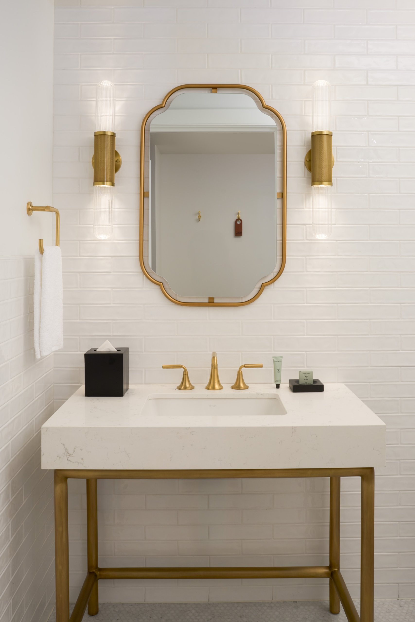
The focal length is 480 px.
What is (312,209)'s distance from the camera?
6.74ft

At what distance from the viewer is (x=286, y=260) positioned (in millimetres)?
2066

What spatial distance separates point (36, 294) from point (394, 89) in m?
1.69

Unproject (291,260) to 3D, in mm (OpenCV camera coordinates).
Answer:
(363, -218, 2070)

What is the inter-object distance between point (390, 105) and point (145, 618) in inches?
94.4

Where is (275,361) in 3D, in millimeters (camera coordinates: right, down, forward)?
(276, 207, 1955)

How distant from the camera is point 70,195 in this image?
2041 mm

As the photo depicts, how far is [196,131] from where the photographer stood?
79.4 inches

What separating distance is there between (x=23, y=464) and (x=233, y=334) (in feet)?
3.14

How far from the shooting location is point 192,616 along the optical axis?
203cm

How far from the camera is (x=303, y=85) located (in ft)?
6.68

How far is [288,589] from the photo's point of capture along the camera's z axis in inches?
83.8

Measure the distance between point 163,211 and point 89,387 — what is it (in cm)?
78

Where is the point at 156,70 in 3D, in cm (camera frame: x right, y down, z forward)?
(-21, -101, 202)

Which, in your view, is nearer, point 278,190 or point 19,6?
point 19,6

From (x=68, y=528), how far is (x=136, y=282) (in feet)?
3.51

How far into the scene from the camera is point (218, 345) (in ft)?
6.81

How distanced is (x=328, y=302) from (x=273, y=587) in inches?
50.4

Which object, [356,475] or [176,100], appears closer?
[356,475]

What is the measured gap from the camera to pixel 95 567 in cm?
204

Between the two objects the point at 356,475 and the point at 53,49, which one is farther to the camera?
the point at 53,49
